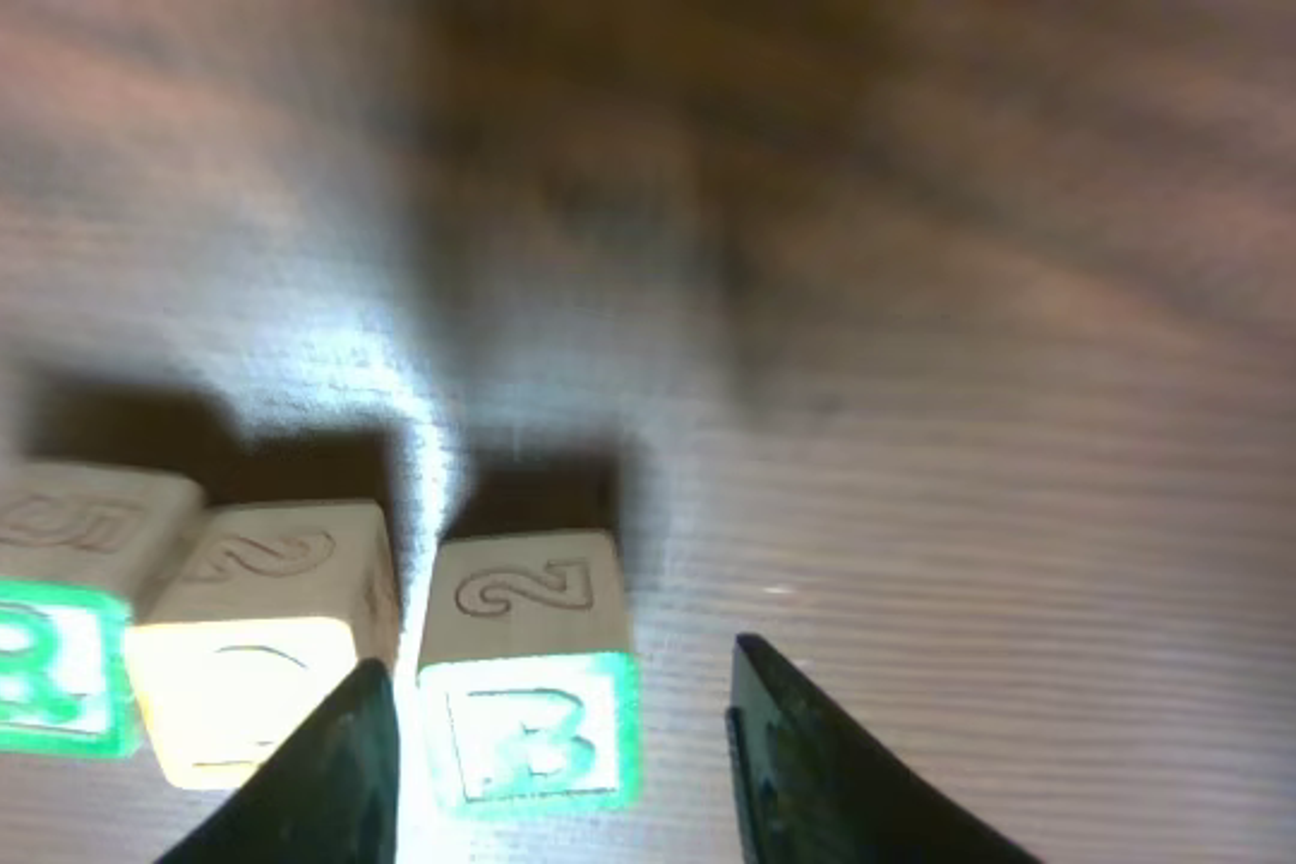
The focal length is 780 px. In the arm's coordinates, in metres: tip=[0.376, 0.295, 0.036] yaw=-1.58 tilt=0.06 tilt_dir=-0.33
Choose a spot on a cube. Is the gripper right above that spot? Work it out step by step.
Cube: at (6, 603)
Going straight down, the gripper lands at: (536, 666)
Error right in the picture ≈ -0.067 m
Error up in the picture ≈ 0.011 m
Picture right, in the arm's axes = (cos(yaw), sin(yaw)) = (cos(-1.58), sin(-1.58)) = (-0.009, -1.000)
Picture up, in the arm's axes = (-sin(yaw), cos(yaw)) = (1.000, -0.009)
Move = error right · picture right + error up · picture up = -0.067 · (-0.009, -1.000) + 0.011 · (1.000, -0.009) = (0.012, 0.067) m
New position = tip + move = (0.376, 0.295) + (0.012, 0.067) = (0.388, 0.362) m
Distance to move = √(0.012² + 0.067²) = 0.068 m
Lined up (within 0.02 m)? 0.068 ≥ 0.02, so no
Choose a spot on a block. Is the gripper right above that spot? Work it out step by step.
Block: at (277, 601)
Going straight down, the gripper lands at: (536, 666)
Error right in the picture ≈ -0.035 m
Error up in the picture ≈ 0.009 m
Picture right, in the arm's axes = (cos(yaw), sin(yaw)) = (cos(-1.58), sin(-1.58)) = (-0.009, -1.000)
Picture up, in the arm's axes = (-sin(yaw), cos(yaw)) = (1.000, -0.009)
Move = error right · picture right + error up · picture up = -0.035 · (-0.009, -1.000) + 0.009 · (1.000, -0.009) = (0.009, 0.035) m
New position = tip + move = (0.376, 0.295) + (0.009, 0.035) = (0.385, 0.330) m
Distance to move = √(0.009² + 0.035²) = 0.036 m
Lined up (within 0.02 m)? 0.036 ≥ 0.02, so no
